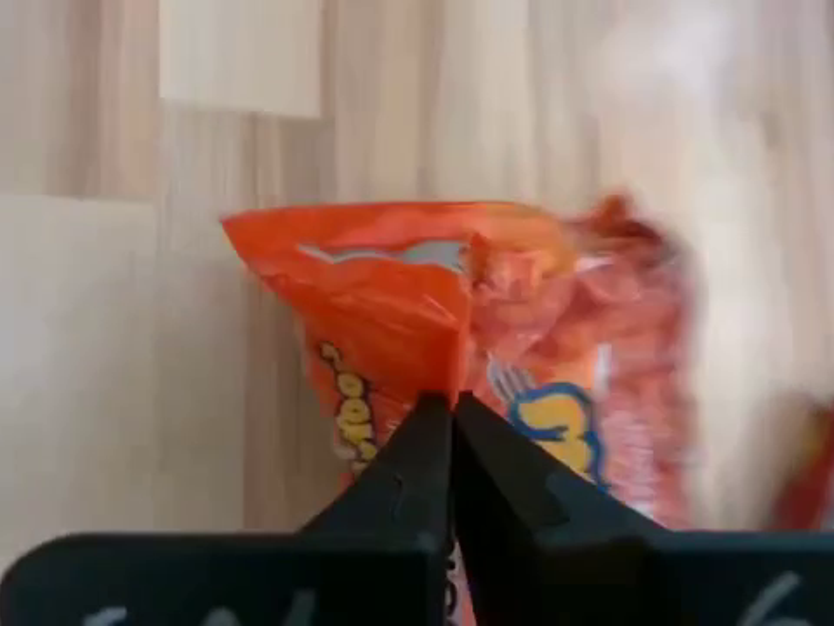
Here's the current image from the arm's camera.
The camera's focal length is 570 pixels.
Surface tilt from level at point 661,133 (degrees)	0
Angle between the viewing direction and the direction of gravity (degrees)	24
